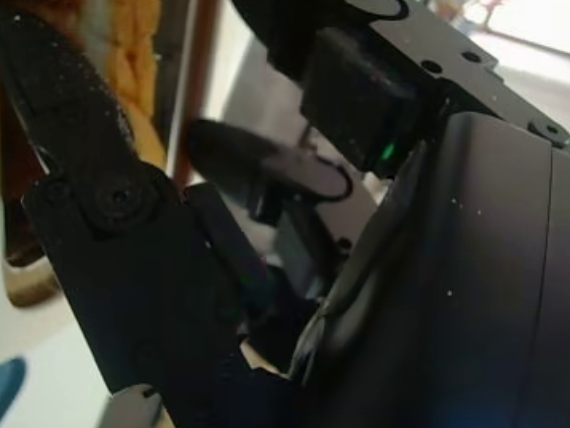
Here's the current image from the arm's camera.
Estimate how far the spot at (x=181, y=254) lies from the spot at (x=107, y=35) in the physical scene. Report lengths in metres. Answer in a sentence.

The distance is about 0.077 meters.

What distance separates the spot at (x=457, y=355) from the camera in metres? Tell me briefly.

Approximately 0.053 meters.

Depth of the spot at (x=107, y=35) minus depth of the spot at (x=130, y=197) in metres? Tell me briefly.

Approximately 0.048 meters.

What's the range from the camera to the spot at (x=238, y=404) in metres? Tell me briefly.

About 0.067 meters from the camera.

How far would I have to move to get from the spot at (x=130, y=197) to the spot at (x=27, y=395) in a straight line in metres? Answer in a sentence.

That's roughly 0.430 meters.

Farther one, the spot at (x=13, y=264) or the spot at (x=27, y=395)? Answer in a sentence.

The spot at (x=27, y=395) is the more distant one.

